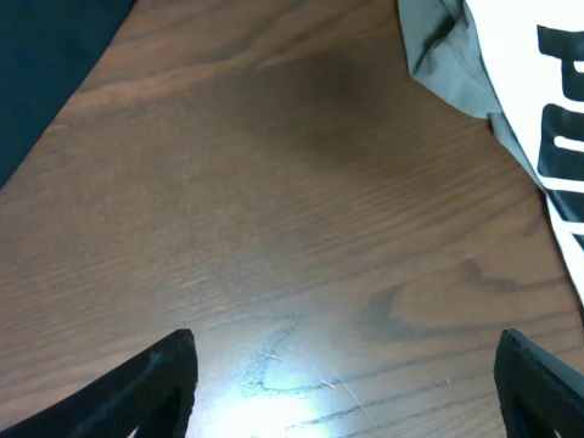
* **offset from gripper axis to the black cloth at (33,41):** 0.222 m to the left, 0.069 m up
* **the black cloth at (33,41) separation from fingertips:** 0.327 m
